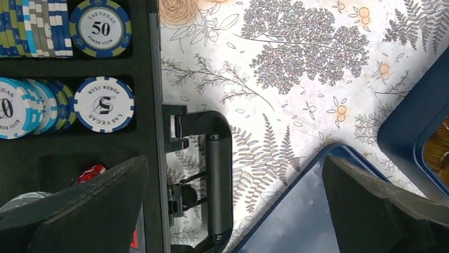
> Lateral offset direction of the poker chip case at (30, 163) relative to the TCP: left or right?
left
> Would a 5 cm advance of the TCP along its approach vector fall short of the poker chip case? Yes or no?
no
